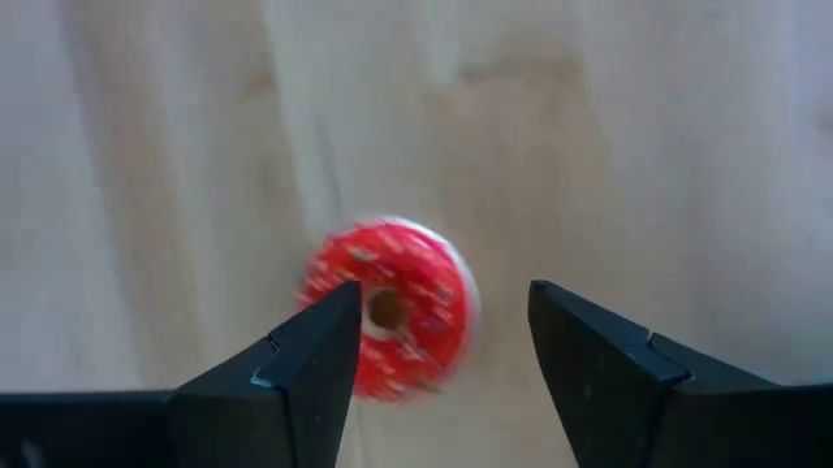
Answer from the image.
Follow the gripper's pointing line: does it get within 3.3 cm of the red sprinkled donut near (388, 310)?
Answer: Yes.
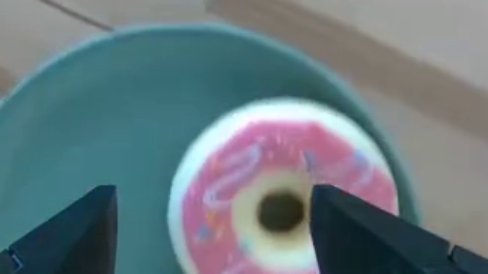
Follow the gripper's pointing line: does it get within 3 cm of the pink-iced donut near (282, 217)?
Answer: No.
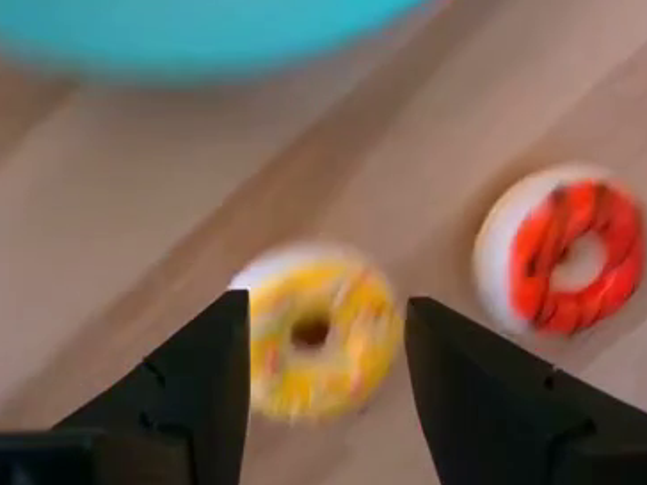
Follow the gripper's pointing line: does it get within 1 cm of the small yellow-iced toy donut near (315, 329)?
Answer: No.
